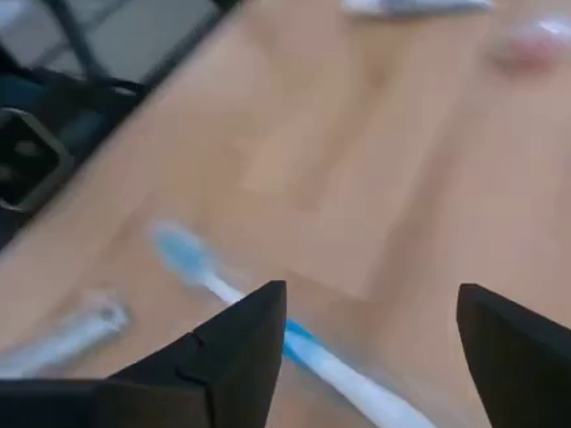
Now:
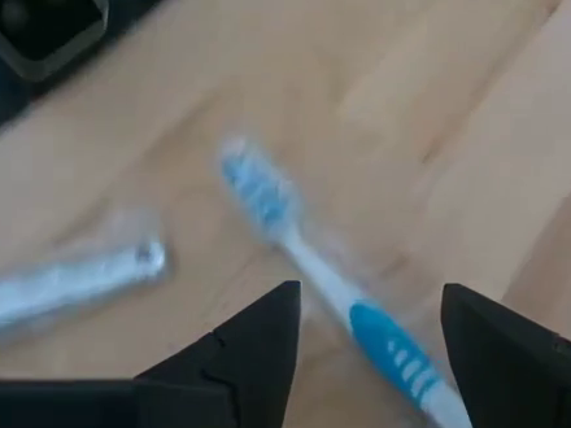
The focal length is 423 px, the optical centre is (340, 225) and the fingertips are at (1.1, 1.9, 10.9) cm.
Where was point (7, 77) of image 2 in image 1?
[0, 216]
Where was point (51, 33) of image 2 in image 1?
[27, 179]
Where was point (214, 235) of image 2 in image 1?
[158, 292]
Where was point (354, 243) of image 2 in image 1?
[257, 272]
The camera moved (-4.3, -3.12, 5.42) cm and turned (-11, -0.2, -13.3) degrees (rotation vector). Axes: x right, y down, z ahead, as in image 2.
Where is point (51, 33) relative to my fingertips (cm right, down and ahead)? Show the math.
Match in image 1: (27, 179)
Lens distortion: small, but there's too little parallax to triangulate reliably
Depth by eye ~ 16.6 cm
Right of the camera ~ -11.5 cm
Down from the camera ~ -7.6 cm
From the fingertips = (right, down, depth) - fingertips = (-11.5, -7.6, 16.6) - (1.1, 1.9, 10.9) = (-12.6, -9.5, 5.7) cm
If I closed now, would that point be between the fingertips? no
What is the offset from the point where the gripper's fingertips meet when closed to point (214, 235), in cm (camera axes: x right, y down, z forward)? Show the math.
Match in image 1: (158, 292)
Lens distortion: small
Corrected for the turn = (158, 292) rotated by (11, 0.2, 13.3) degrees = (159, 168)
Shift in y = 168 - 235 = -67 px
Pixels from centre = 168 - 225 = -57 px
Depth = (focal length * move down - pixels from centre * move ahead) / shift = (423 * (-3.12) - (-57) * 5.42) / (-67) = (-1319.76 - (-308.94)) / (-67) = -1010.82 / (-67) = 15.1 cm
Right of the camera = (x - centre x) * depth / focal length = (214 - 340) * 15.1 / 423 = -4.5 cm
Down from the camera = (y - centre y) * depth / focal length = (235 - 225) * 15.1 / 423 = 0.4 cm
From the fingertips = (right, down, depth) - fingertips = (-4.5, 0.4, 15.1) - (1.1, 1.9, 10.9) = (-5.6, -1.5, 4.2) cm
If I closed now, would that point be between the fingertips? no
